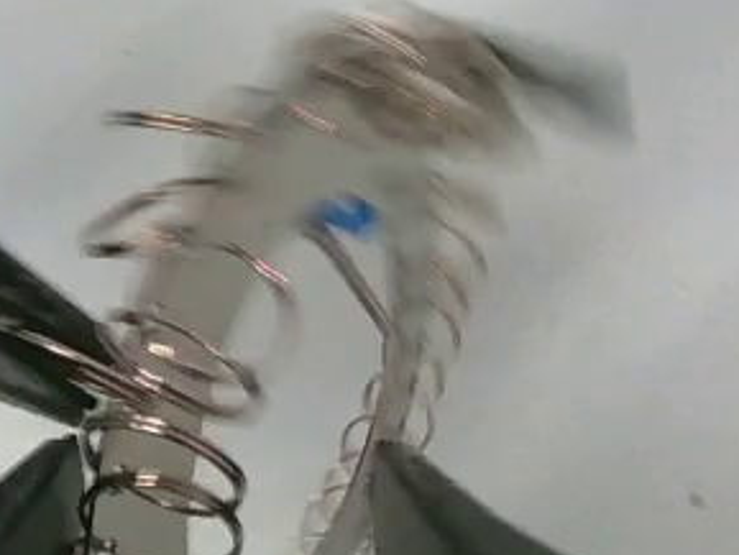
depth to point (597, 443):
0.319 m
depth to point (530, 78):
0.364 m
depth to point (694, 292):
0.333 m
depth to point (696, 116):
0.353 m
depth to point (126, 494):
0.137 m
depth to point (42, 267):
0.356 m
